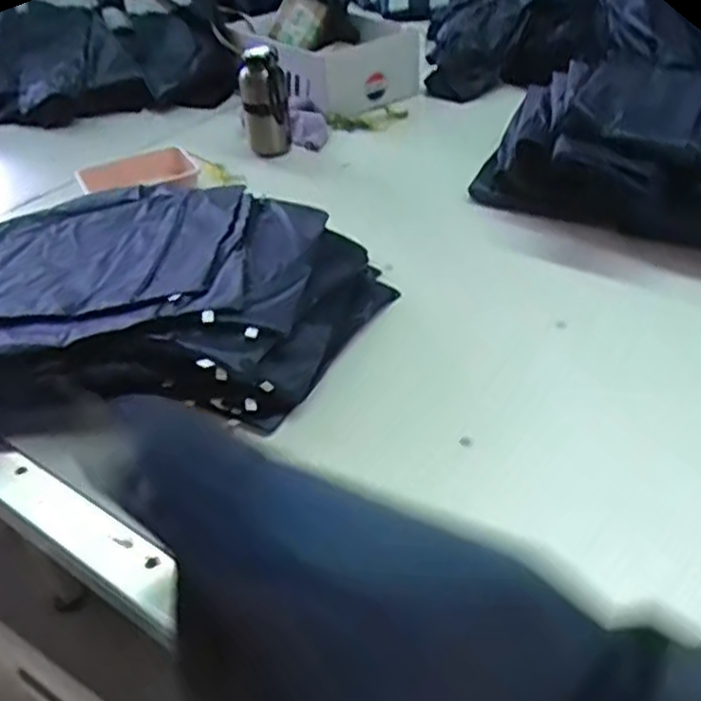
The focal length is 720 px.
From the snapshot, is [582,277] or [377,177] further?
[377,177]

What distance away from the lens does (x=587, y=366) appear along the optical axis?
0.771 metres

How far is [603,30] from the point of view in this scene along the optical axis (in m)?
1.365

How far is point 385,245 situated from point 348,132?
0.418 m

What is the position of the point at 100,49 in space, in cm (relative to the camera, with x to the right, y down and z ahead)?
(-60.1, -72.2, 172.2)

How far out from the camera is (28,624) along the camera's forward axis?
4.631 feet

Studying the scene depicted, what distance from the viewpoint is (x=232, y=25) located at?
4.845ft

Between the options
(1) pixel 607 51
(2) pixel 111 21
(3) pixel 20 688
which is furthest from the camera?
(2) pixel 111 21

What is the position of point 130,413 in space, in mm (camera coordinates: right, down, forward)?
(-215, 62, 702)

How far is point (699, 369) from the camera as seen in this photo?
753 mm

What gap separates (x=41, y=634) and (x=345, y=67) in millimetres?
1279

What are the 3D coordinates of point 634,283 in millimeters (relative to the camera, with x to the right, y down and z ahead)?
(349, -82, 880)

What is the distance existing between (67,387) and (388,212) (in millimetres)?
540

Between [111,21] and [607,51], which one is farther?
[111,21]

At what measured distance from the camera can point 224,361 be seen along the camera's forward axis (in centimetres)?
69.1

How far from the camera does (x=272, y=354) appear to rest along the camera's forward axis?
0.722m

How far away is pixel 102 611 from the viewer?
55.14 inches

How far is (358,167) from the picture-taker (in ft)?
3.928

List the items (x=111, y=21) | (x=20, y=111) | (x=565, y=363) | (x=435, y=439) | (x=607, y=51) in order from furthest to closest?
(x=111, y=21) → (x=20, y=111) → (x=607, y=51) → (x=565, y=363) → (x=435, y=439)

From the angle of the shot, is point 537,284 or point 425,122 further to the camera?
point 425,122

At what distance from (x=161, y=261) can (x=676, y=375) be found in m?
0.588

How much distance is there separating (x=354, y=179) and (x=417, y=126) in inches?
9.70

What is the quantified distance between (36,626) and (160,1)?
1467 millimetres
